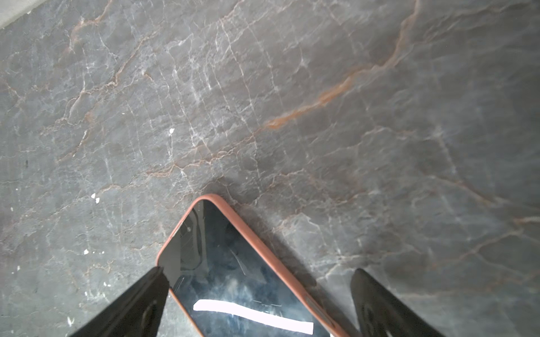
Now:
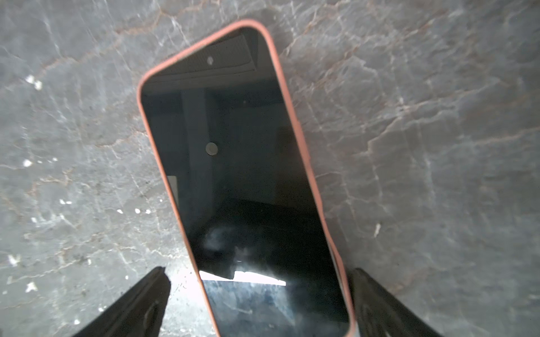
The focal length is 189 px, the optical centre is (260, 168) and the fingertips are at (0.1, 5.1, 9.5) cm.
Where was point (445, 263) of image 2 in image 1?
out of view
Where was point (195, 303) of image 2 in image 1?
out of view
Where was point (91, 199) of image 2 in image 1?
[123, 286]
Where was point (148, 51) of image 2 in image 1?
[165, 188]
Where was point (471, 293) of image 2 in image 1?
out of view
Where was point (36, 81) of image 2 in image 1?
[97, 197]
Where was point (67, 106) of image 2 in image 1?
[113, 217]
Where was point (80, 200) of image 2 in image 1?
[116, 285]
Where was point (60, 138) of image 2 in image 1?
[107, 238]
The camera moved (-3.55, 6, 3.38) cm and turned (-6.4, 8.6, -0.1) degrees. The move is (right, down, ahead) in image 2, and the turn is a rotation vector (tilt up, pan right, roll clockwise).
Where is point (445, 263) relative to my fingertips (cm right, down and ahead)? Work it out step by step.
Match in image 1: out of view, so can't triangulate
Estimated depth ≈ 8.7 cm
Right of the camera ≈ 8.6 cm
Down from the camera ≈ 4.1 cm
Offset = (right, down, depth) - fingertips = (8.6, 4.1, 8.7) - (0.1, 5.1, 9.5) = (8.5, -1.0, -0.8) cm
If I closed now, would that point be between the fingertips? no
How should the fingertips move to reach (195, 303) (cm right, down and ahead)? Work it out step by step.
Match in image 1: out of view, so can't triangulate
Estimated depth ≈ 11.6 cm
Right of the camera ≈ -4.0 cm
Down from the camera ≈ 7.7 cm
Offset = (right, down, depth) - fingertips = (-4.0, 7.7, 11.6) - (0.1, 5.1, 9.5) = (-4.1, 2.6, 2.1) cm
If I closed now, would that point be between the fingertips? no
